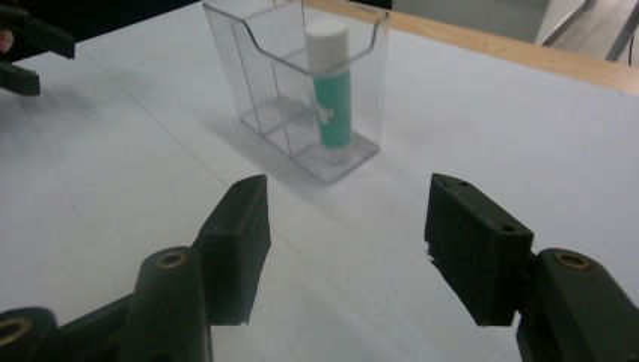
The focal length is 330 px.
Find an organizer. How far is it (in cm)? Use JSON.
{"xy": [311, 107], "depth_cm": 20.0}
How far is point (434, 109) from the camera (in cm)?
28.8
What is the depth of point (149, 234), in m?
0.219
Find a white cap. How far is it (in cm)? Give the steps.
Position in the image: (327, 30)
Opposite edges: (306, 45), (347, 45)
Size in pixels = 347 - 306 = 41 px
True size ~ 2.9 cm
Depth = focal length * true size / size in pixels = 330 * 2.9 / 41 = 23.3 cm
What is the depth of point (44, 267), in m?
0.208
